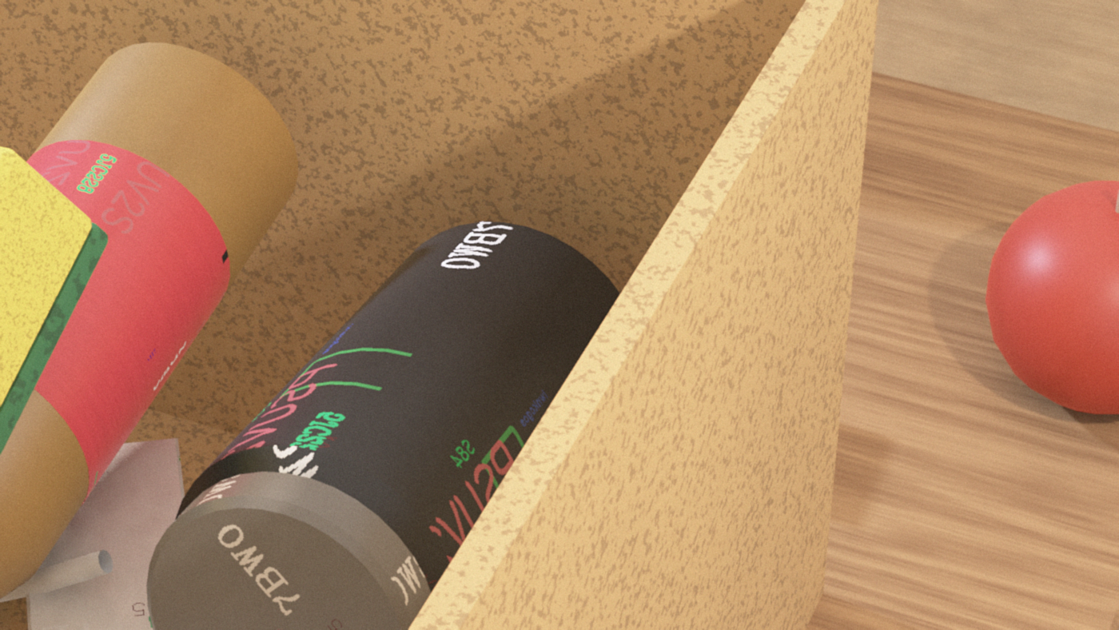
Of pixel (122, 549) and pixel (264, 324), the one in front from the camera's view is pixel (122, 549).
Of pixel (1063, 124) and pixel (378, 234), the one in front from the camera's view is pixel (378, 234).
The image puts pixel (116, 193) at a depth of 78.1 cm.
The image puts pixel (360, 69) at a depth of 84.7 cm.
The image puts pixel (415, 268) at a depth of 80.0 cm.
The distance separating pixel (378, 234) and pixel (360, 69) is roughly 5.4 cm.
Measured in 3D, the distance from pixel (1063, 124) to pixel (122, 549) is 43.2 cm.
